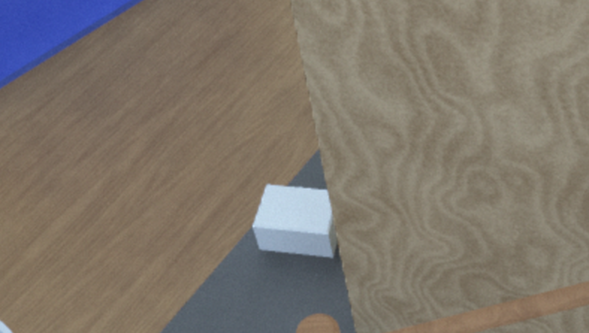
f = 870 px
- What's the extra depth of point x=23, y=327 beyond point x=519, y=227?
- 980 mm
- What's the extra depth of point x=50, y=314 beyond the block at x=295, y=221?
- 765 mm
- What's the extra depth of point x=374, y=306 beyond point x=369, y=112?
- 131 mm
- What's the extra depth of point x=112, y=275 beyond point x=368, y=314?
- 882 mm
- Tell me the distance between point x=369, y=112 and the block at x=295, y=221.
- 239 mm
